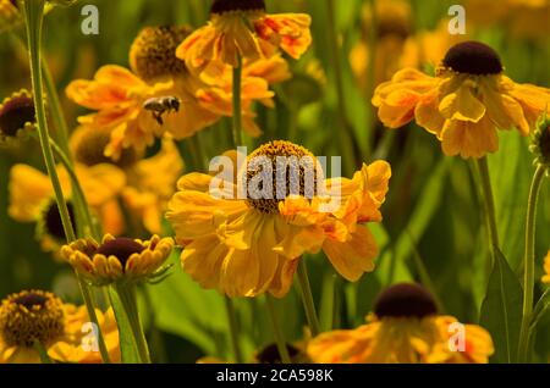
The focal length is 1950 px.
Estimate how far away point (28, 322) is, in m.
0.577
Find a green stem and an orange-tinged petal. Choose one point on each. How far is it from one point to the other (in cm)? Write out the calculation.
Green stem: pixel (528, 262), depth ≈ 50.2 cm
Orange-tinged petal: pixel (469, 138), depth ≈ 52.6 cm
Offset in the image plane ≈ 3.5 cm
Depth offset = 52.6 - 50.2 = 2.4 cm
Distance = sqrt(offset in the image plane^2 + depth offset^2) = sqrt(3.5^2 + 2.4^2) = 4.2 cm
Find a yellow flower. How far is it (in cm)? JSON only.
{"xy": [271, 223], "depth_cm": 50.7}
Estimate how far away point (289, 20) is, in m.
0.579
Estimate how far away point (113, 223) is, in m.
0.775
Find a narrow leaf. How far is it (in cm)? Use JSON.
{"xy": [502, 310], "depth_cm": 53.1}
